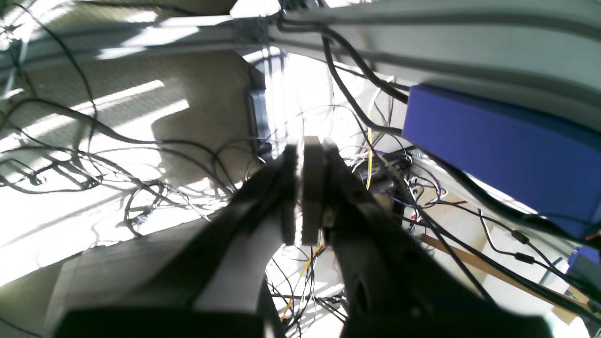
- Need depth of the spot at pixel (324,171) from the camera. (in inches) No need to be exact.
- 4in
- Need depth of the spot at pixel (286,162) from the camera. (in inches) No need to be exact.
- 4in
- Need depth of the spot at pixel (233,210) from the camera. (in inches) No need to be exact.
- 3in
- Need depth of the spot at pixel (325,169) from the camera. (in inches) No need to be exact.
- 4in
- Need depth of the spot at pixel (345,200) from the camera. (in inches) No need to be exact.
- 3in
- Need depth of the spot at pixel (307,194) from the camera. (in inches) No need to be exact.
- 4in
